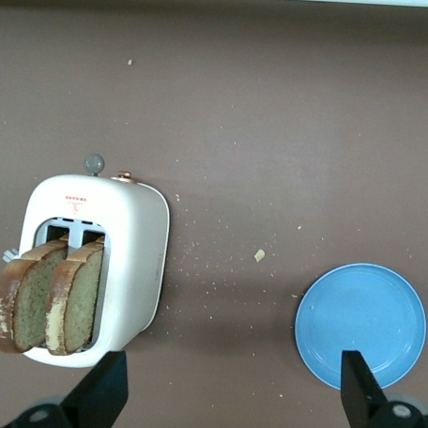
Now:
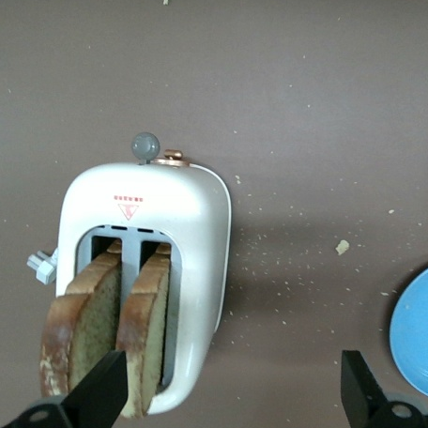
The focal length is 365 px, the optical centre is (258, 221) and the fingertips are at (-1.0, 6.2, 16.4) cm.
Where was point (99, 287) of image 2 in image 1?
[45, 258]
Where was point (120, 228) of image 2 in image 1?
[69, 220]
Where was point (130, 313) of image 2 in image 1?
[61, 271]
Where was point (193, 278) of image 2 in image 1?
[119, 259]
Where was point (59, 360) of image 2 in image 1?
[7, 302]
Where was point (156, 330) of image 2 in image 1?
[86, 294]
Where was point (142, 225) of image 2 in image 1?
[84, 218]
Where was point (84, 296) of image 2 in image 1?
[32, 261]
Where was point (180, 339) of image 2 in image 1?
[106, 305]
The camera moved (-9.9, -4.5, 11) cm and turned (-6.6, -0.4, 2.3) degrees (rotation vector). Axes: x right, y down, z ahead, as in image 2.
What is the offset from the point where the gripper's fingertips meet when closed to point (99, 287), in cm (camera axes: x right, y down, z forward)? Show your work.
Same point in image 1: (45, 258)
Lens distortion: small
With the camera's turn undone = (45, 258) rotated by (6.6, 0.4, -2.3) degrees = (51, 224)
Disparity in y = 224 - 287 = -63 px
Pixels from centre = 224 - 221 = 3 px
Depth = (focal length * move down - pixels from centre * move ahead) / disparity = (365 * (-4.5) - 3 * 11) / (-63) = (-1642.5 - 33) / (-63) = -1675.5 / (-63) = 26.6 cm
Right of the camera ~ -11.7 cm
Down from the camera ~ 4.9 cm
From the fingertips = (right, down, depth) - fingertips = (-11.7, 4.9, 26.6) - (-1.0, 6.2, 16.4) = (-10.7, -1.3, 10.2) cm
Is that point where the fingertips would close? no
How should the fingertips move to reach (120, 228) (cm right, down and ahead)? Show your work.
Same point in image 1: (69, 220)
Lens distortion: small
With the camera's turn undone = (69, 220) rotated by (6.6, 0.4, -2.3) degrees = (70, 185)
Disparity in x = 70 - 120 = -50 px
Pixels from centre = 70 - 258 = -188 px
Depth = (focal length * move right - pixels from centre * move ahead) / disparity = (365 * (-9.9) - (-188) * 11) / (-50) = (-3613.5 - (-2068)) / (-50) = -1545.5 / (-50) = 30.9 cm
Right of the camera = (x - centre x) * depth / focal length = (120 - 258) * 30.9 / 365 = -11.7 cm
Down from the camera = (y - centre y) * depth / focal length = (228 - 221) * 30.9 / 365 = 0.6 cm
From the fingertips = (right, down, depth) - fingertips = (-11.7, 0.6, 30.9) - (-1.0, 6.2, 16.4) = (-10.7, -5.6, 14.5) cm
Is that point where the fingertips would close? no
